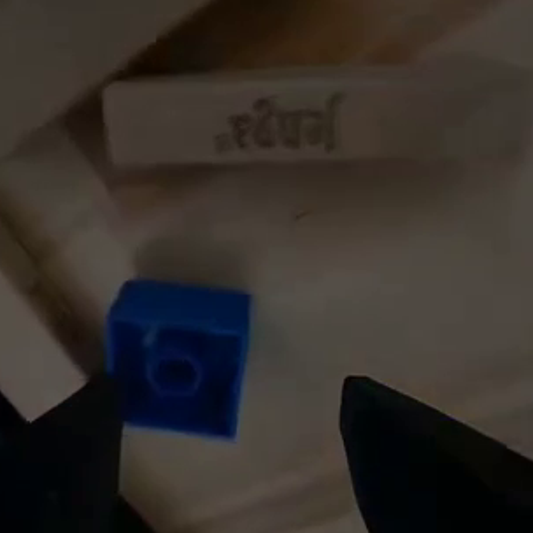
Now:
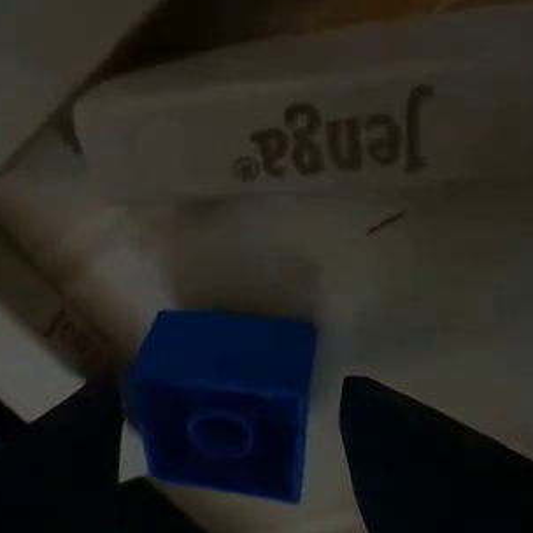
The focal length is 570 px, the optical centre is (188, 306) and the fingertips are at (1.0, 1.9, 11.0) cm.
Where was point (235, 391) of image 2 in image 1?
[196, 330]
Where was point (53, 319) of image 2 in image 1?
[35, 284]
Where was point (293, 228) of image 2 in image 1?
[238, 213]
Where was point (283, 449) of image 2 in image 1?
[223, 387]
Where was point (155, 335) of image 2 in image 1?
[124, 296]
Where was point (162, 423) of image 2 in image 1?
[128, 367]
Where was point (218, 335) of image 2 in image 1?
[176, 296]
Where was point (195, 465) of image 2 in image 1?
[151, 407]
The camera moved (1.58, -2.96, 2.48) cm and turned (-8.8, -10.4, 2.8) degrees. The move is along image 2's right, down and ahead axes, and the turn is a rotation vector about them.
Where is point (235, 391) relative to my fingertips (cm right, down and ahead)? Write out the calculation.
Match in image 1: (196, 330)
Lens distortion: small
Corrected for the turn = (196, 330) rotated by (8.8, 10.4, -2.8) degrees = (300, 239)
Disparity in y = 239 - 391 = -152 px
Pixels from centre = 239 - 306 = -67 px
Depth = (focal length · move down - pixels from centre · move ahead) / disparity = (570 · (-2.96) - (-67) · 2.48) / (-152) = (-1687.2 - (-166.16)) / (-152) = -1521.04 / (-152) = 10.0 cm
Right of the camera = (x - centre x) · depth / focal length = (235 - 188) · 10.0 / 570 = 0.8 cm
Down from the camera = (y - centre y) · depth / focal length = (391 - 306) · 10.0 / 570 = 1.5 cm
Offset = (right, down, depth) - fingertips = (0.8, 1.5, 10.0) - (1.0, 1.9, 11.0) = (-0.2, -0.4, -1.0) cm
Between the fingers? yes
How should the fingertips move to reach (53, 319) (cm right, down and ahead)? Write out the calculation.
Match in image 1: (35, 284)
Lens distortion: small
Corrected for the turn = (35, 284) rotated by (8.8, 10.4, -2.8) degrees = (137, 202)
Disparity in y = 202 - 319 = -117 px
Pixels from centre = 202 - 306 = -104 px
Depth = (focal length · move down - pixels from centre · move ahead) / disparity = (570 · (-2.96) - (-104) · 2.48) / (-117) = (-1687.2 - (-257.92)) / (-117) = -1429.28 / (-117) = 12.2 cm
Right of the camera = (x - centre x) · depth / focal length = (53 - 188) · 12.2 / 570 = -2.9 cm
Down from the camera = (y - centre y) · depth / focal length = (319 - 306) · 12.2 / 570 = 0.3 cm
Offset = (right, down, depth) - fingertips = (-2.9, 0.3, 12.2) - (1.0, 1.9, 11.0) = (-3.9, -1.6, 1.2) cm
Between the fingers? no
